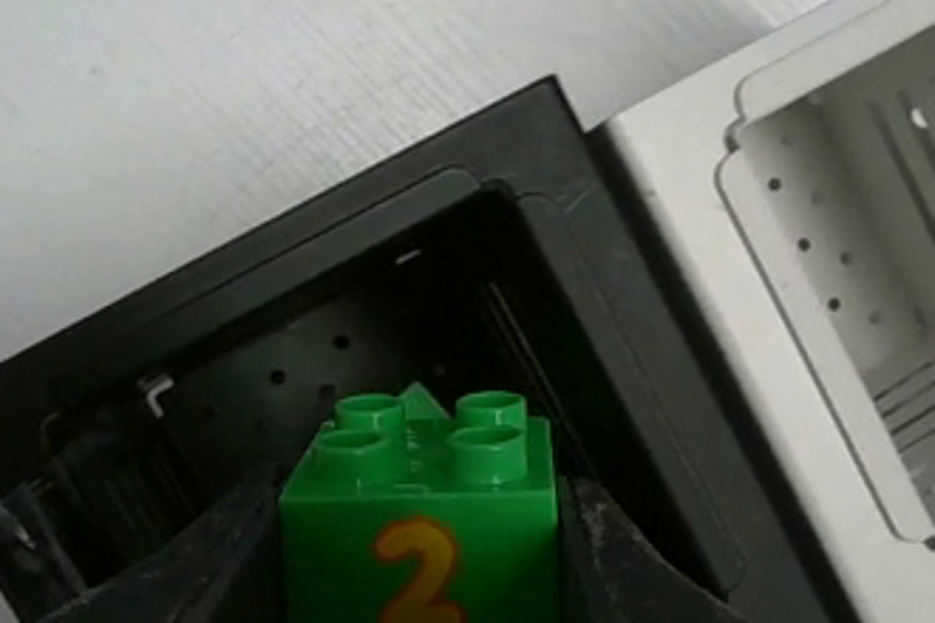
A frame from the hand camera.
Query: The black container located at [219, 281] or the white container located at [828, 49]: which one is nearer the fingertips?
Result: The black container
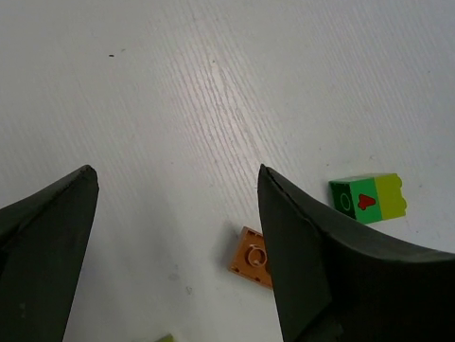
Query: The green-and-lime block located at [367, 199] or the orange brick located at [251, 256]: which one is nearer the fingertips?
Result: The orange brick
